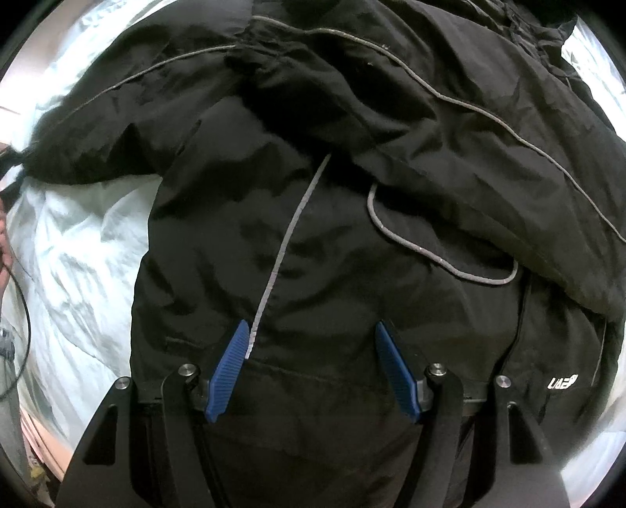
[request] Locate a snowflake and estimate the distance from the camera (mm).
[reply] I don't see any snowflake in this image.
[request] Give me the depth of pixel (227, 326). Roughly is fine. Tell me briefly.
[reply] Its depth is about 117 millimetres.
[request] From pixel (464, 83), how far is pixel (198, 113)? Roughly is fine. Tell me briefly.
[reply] I get 159 millimetres.
